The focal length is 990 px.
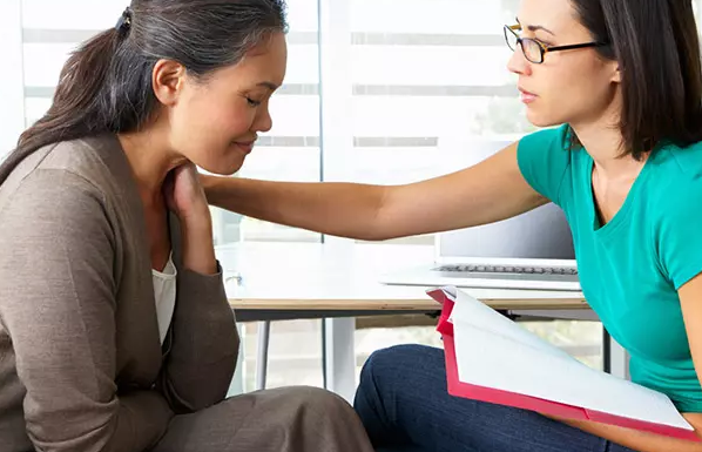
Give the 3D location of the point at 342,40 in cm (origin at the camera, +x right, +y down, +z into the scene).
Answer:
(-3, -59, 312)

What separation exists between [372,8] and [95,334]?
87.2 inches

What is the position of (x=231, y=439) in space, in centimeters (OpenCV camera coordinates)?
(-15, 26, 122)

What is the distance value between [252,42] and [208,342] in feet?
1.35

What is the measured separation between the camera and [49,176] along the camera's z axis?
44.5 inches

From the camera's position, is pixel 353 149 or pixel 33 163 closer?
pixel 33 163

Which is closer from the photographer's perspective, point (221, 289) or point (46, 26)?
point (221, 289)

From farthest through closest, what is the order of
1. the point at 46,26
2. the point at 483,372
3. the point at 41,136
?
the point at 46,26, the point at 41,136, the point at 483,372

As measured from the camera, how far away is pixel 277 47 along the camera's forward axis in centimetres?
130

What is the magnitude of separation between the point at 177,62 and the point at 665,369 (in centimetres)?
73

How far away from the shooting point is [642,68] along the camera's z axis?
1.19 meters

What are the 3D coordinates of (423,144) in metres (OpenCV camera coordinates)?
(0.23, -0.26, 3.20)

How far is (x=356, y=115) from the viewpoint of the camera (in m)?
3.15

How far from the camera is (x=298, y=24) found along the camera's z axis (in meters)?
3.11

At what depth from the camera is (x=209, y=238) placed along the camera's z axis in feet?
4.49

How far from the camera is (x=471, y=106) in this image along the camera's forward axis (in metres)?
3.22

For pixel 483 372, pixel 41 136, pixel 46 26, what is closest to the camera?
pixel 483 372

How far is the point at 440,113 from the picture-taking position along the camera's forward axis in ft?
10.5

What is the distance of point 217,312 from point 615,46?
0.63 m

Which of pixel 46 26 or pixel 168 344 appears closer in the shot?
pixel 168 344

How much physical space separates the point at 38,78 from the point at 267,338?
111cm

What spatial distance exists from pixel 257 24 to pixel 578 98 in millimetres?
421

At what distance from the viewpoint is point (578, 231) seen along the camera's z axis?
1373 mm
